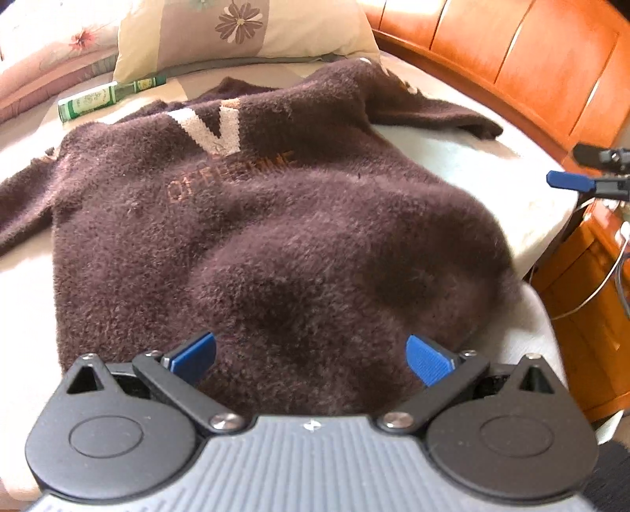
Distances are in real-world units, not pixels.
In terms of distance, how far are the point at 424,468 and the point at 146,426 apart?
0.194 feet

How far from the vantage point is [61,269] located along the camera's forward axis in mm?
189

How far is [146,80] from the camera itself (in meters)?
0.439

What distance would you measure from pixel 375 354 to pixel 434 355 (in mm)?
86

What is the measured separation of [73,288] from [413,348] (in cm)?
24.2

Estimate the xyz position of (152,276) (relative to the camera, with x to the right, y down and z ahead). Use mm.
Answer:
(-116, 11, 203)

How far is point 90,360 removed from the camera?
0.076 metres

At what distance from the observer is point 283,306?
0.195m

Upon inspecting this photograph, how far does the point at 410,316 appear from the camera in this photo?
0.708ft

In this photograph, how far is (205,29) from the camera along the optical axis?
445mm

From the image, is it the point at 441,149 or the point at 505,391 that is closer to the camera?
the point at 505,391

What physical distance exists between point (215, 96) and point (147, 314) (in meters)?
0.347

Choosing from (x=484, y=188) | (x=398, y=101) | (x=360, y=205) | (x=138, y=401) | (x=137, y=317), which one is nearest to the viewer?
(x=138, y=401)

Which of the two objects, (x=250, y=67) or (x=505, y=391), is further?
(x=250, y=67)

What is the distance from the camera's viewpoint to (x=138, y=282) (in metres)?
0.197

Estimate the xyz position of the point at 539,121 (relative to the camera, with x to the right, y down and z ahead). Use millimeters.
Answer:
(584, -353, 502)

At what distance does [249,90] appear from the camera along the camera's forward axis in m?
0.390

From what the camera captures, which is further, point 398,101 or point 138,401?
point 398,101

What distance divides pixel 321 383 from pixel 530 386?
0.132 m

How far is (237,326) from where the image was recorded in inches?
7.39

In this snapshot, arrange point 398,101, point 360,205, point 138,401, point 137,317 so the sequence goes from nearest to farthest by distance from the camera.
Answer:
point 138,401 → point 137,317 → point 360,205 → point 398,101

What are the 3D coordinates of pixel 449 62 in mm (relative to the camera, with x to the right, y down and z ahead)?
(415, -579, 639)

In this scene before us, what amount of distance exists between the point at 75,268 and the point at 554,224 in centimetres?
57.4
